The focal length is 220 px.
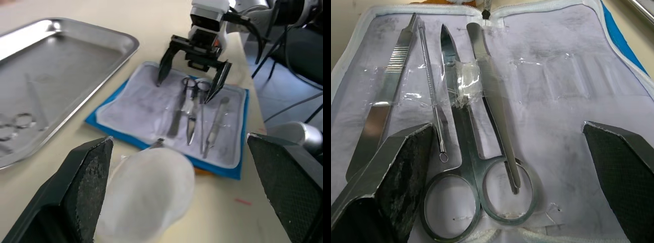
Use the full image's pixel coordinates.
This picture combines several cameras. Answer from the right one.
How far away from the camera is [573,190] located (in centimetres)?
8.7

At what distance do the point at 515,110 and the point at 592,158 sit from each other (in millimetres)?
40

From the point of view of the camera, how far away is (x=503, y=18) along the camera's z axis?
0.145 m

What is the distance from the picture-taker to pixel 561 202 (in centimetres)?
8.5

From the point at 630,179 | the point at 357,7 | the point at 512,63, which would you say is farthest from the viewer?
the point at 357,7

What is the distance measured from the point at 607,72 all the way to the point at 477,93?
7.2cm

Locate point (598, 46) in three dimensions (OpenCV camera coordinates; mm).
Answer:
(63, -44, 128)

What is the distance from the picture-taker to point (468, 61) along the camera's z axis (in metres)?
0.122

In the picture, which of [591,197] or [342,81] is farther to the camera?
[342,81]

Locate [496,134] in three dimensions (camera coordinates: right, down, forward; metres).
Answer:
(0.002, 0.006, 0.099)

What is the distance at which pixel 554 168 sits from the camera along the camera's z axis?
0.092 meters

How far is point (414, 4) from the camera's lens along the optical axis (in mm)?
150

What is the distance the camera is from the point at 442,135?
0.098 metres

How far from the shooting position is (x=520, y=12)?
0.148 m

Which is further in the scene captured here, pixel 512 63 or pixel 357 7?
pixel 357 7

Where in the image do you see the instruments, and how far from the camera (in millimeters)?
[461,124], 101 millimeters

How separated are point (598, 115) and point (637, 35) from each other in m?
0.086

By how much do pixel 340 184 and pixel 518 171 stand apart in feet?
0.230
